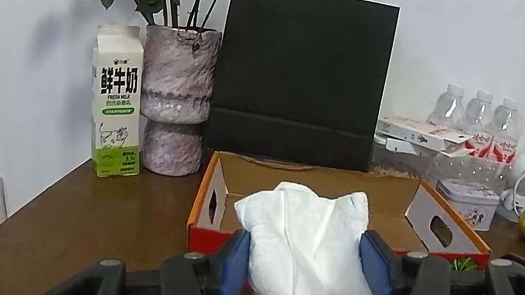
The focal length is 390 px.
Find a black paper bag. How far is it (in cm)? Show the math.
Pixel: (304, 60)
Edge pixels: (218, 61), (382, 89)
Apparent span = sqrt((382 - 218)**2 + (89 - 61)**2) = 166 px
True span ~ 25.1 cm
Distance = focal length * true span / apparent span = 390 * 25.1 / 166 = 59.0 cm
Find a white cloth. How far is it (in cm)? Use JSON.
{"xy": [304, 260], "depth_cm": 13.8}
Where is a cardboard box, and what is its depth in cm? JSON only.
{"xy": [407, 211], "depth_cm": 61.2}
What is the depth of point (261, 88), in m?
0.573
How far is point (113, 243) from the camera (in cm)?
39.9
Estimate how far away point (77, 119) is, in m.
0.699
